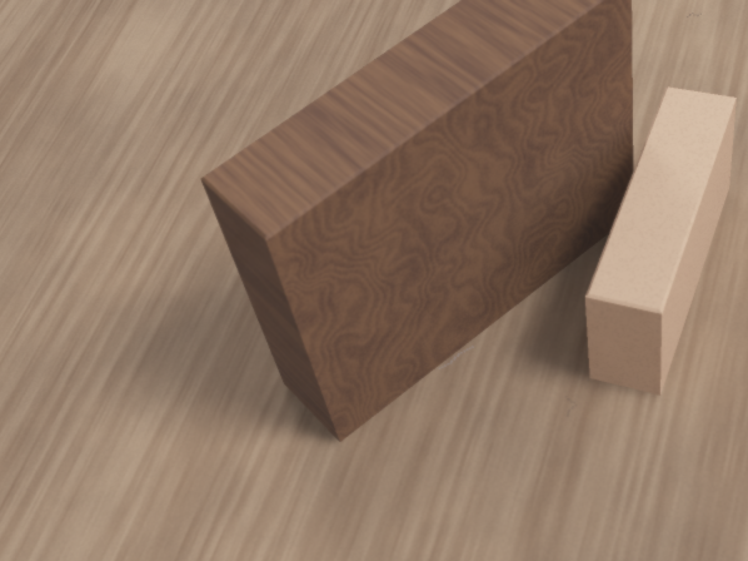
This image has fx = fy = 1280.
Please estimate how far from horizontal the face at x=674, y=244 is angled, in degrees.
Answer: 1
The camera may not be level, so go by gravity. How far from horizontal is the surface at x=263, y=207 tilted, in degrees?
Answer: 0
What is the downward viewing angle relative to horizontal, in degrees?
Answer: 51
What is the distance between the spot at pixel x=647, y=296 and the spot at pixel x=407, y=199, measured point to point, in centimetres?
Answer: 7
